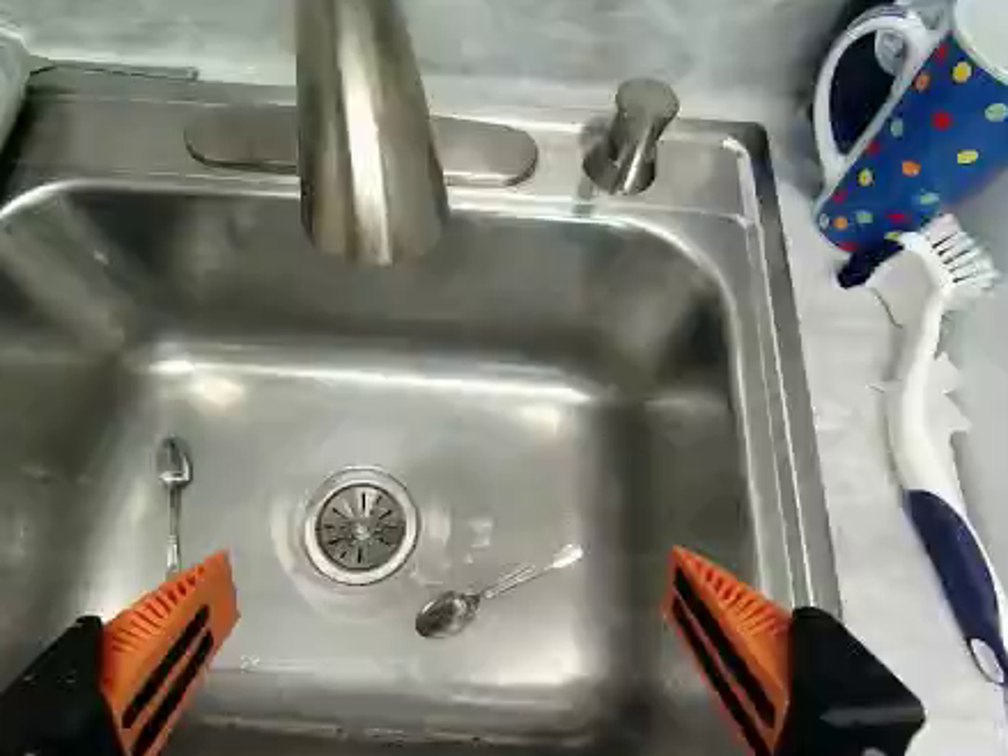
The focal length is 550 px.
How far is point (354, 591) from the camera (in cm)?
52.1
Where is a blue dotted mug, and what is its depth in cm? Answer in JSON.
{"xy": [965, 127], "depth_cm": 28.9}
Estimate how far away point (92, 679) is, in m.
0.119
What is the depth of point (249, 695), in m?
0.480
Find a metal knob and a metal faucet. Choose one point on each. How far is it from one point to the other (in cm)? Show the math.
Metal knob: at (632, 134), depth: about 37.1 cm
Metal faucet: at (368, 120), depth: about 17.1 cm
Gap in the image plane: about 18.4 cm
Depth gap = 37.1 - 17.1 = 20.0 cm
Distance = sqrt(gap in the image plane^2 + depth gap^2) = sqrt(18.4^2 + 20.0^2) = 27.2 cm
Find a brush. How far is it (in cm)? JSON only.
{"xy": [931, 458], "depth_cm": 33.1}
